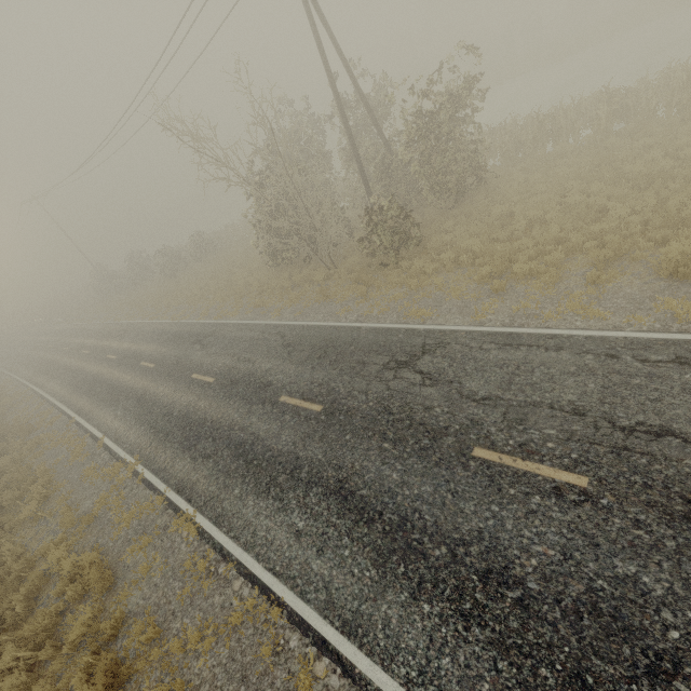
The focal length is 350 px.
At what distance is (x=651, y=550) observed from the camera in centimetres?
439

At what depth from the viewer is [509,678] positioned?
4117mm

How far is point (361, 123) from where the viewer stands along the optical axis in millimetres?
18797

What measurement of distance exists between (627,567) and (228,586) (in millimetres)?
6602

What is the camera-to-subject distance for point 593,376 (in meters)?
6.62

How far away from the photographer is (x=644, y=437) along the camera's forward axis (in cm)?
541

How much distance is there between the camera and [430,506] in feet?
19.7

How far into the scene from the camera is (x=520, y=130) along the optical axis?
58.9ft

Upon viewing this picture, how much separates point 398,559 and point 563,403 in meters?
4.07

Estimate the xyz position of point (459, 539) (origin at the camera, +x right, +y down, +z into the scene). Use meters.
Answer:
(1.79, 3.05, 5.43)

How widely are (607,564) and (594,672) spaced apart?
3.89 ft

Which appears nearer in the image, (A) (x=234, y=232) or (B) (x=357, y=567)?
(B) (x=357, y=567)

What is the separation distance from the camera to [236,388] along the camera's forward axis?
39.0 feet

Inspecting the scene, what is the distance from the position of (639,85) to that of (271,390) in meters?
22.1

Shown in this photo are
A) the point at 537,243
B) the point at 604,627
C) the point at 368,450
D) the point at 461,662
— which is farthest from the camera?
the point at 537,243

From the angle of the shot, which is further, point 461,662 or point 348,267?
point 348,267

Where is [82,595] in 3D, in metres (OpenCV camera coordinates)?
(-6.21, 5.90, 8.16)

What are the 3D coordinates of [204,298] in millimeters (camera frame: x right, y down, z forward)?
(-9246, -3082, 22672)

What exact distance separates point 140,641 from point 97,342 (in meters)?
24.6

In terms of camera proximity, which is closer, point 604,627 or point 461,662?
point 604,627

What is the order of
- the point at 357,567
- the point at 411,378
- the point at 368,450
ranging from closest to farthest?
the point at 357,567 → the point at 368,450 → the point at 411,378

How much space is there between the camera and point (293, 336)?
43.4 ft
